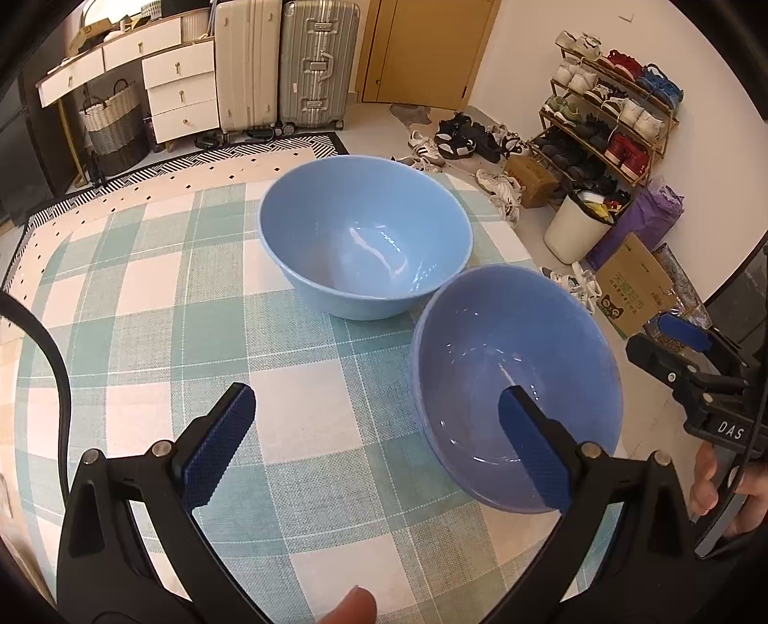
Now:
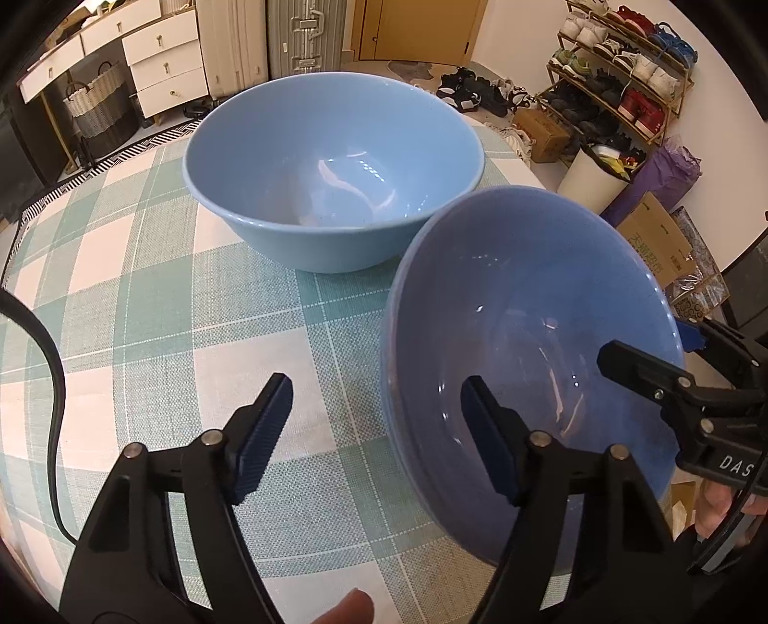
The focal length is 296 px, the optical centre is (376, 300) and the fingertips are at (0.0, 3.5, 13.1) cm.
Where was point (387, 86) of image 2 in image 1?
[403, 172]
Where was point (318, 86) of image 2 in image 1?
[351, 169]
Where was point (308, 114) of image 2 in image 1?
[342, 190]
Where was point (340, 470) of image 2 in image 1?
[365, 461]
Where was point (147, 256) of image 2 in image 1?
[199, 292]
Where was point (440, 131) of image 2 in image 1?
[443, 216]
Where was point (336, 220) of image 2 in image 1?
[360, 279]
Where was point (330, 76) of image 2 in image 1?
[360, 162]
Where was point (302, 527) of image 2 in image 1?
[336, 506]
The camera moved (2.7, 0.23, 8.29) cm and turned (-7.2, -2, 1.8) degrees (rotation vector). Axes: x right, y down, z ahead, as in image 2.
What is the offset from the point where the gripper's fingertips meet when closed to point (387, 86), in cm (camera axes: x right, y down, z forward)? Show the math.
Same point in image 1: (403, 172)
Lens distortion: too large to triangulate
Depth by eye: about 19.1 cm
Right of the camera: about 0.9 cm
Down from the camera: about -17.1 cm
Offset = (right, down, depth) - fingertips = (0.9, -17.1, 19.1) - (0.0, 3.5, 13.1) = (0.9, -20.6, 6.0) cm
Would closing now pinch that exact spot? no
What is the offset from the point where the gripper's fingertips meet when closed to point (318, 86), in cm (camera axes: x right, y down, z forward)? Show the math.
Same point in image 1: (351, 169)
Lens distortion: too large to triangulate
Depth by eye: about 19.0 cm
Right of the camera: about -4.7 cm
Down from the camera: about -17.3 cm
Offset = (right, down, depth) - fingertips = (-4.7, -17.3, 19.0) - (0.0, 3.5, 13.1) = (-4.7, -20.8, 5.9) cm
Would closing now pinch that exact spot? no
